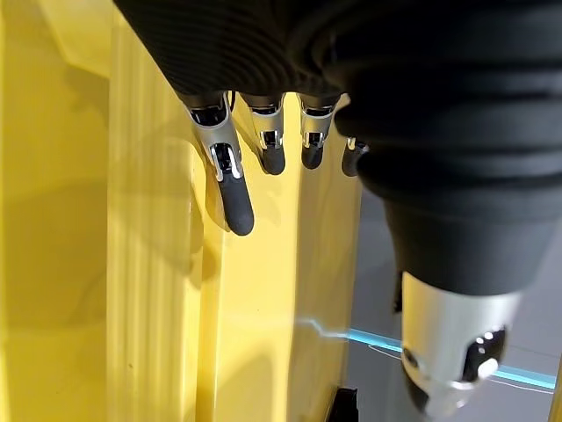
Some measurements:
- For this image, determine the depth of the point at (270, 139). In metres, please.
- 0.156 metres
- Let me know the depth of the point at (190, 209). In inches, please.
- 4.7 inches
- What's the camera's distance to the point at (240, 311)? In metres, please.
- 0.165 metres
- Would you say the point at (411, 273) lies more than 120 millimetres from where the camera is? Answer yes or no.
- No
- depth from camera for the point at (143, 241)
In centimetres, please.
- 12.5 centimetres
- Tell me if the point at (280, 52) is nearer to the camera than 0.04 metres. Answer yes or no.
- No
